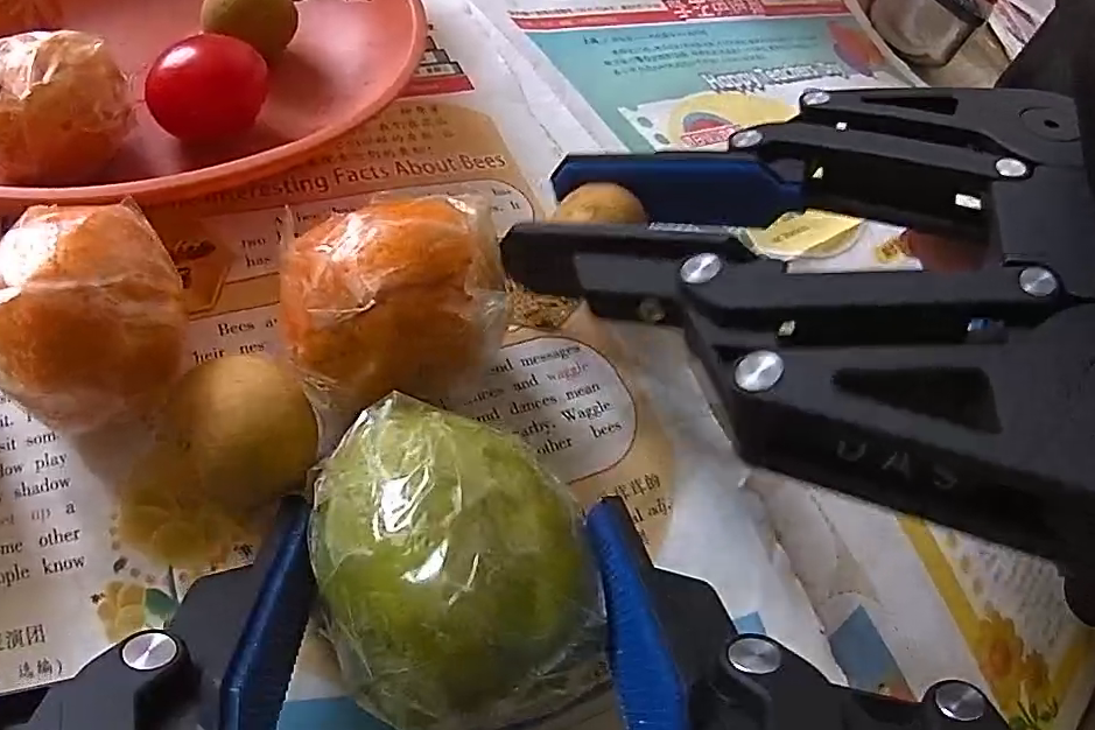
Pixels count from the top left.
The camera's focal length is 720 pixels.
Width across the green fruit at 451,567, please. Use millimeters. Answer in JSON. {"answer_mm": 39}
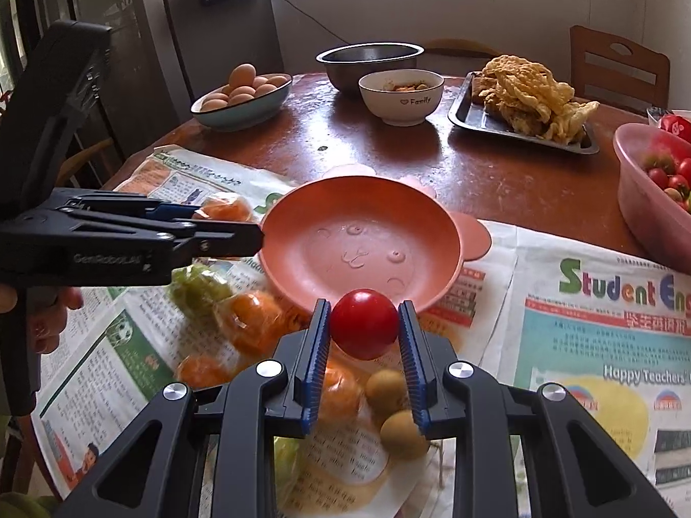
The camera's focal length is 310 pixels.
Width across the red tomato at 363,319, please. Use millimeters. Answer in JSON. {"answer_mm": 25}
